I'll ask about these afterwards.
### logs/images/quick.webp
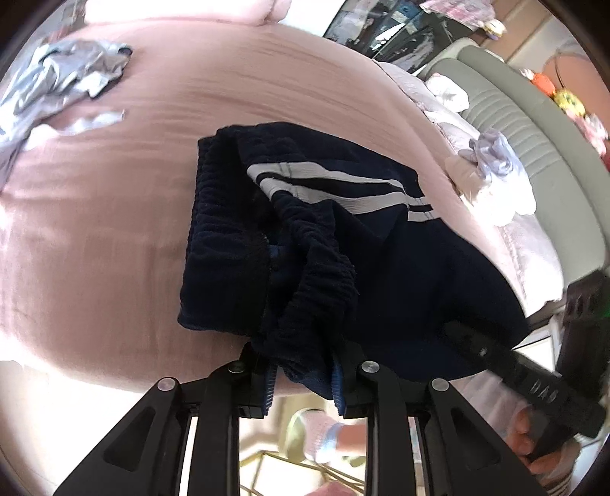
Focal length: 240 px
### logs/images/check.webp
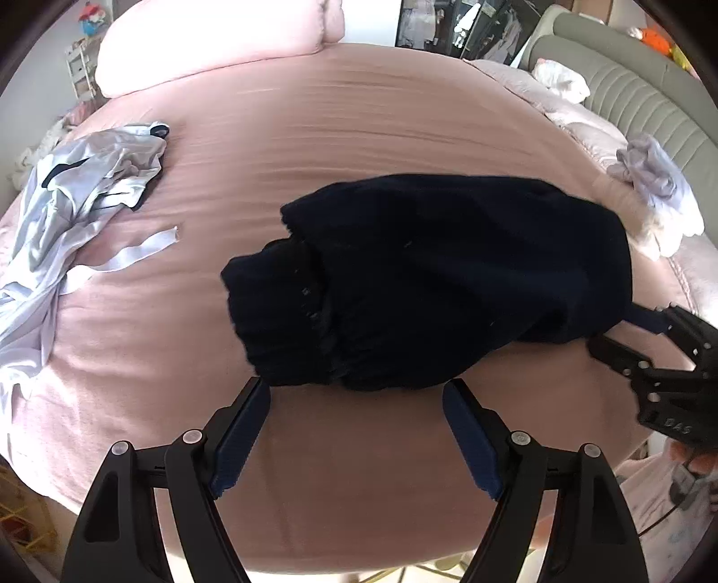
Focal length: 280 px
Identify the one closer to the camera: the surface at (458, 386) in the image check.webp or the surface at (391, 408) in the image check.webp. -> the surface at (458, 386) in the image check.webp
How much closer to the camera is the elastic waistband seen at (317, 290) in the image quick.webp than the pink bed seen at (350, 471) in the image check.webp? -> 1.0 inches
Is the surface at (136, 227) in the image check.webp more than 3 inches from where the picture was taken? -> yes
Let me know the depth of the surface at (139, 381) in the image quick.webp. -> approx. 2.9 inches
